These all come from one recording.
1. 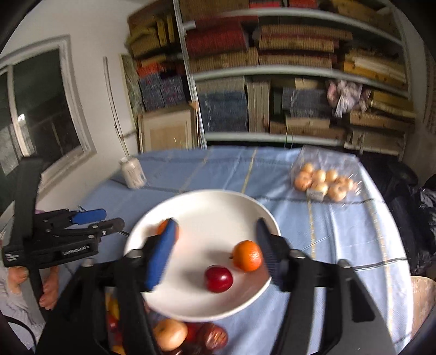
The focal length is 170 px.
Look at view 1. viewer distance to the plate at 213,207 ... 33.8 cm
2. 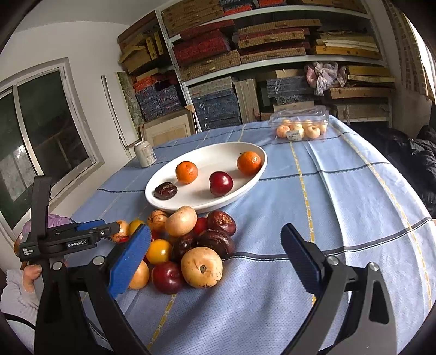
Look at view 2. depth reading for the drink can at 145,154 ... 55.0 cm
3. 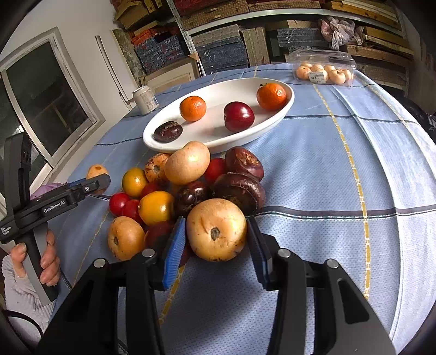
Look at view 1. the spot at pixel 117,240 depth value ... 30.5 cm
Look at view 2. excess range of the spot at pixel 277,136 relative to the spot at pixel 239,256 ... 28.1 cm
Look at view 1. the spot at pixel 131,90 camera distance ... 133.4 cm
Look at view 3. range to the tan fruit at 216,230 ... 10.5 cm
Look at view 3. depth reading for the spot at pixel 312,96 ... 25.2 cm
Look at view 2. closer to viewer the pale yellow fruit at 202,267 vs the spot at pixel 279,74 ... The pale yellow fruit at 202,267
